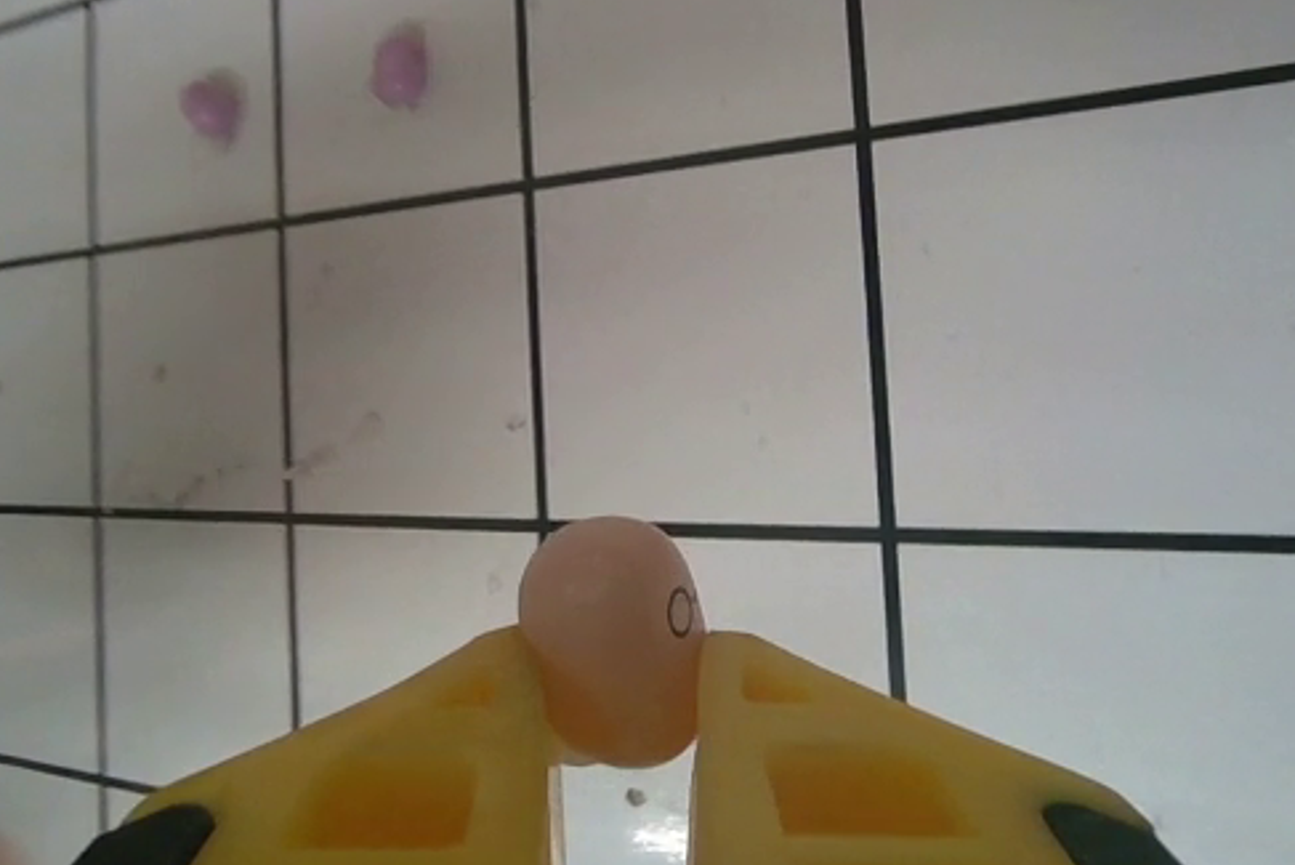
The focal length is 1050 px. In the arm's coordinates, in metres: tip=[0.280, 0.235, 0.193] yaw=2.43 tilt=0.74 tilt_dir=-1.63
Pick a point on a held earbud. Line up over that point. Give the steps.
Held earbud: at (610, 637)
Going straight down, the gripper lands at: (623, 697)
Gap right in the picture ≈ 0.005 m
Gap up in the picture ≈ 0.008 m
Picture right, in the arm's axes = (cos(yaw), sin(yaw)) = (cos(2.43), sin(2.43)) = (-0.757, 0.653)
Picture up, in the arm's axes = (-sin(yaw), cos(yaw)) = (-0.653, -0.757)
Move = gap right × picture right + gap up × picture up = 0.005 × (-0.757, 0.653) + 0.008 × (-0.653, -0.757) = (-0.009, -0.003) m
Goal = tip + move = (0.280, 0.235) + (-0.009, -0.003) = (0.271, 0.232) m
Distance to move = √((-0.009)² + (-0.003)²) = 0.009 m
Already lined up (within 0.02 m)? 0.009 < 0.02, so yes
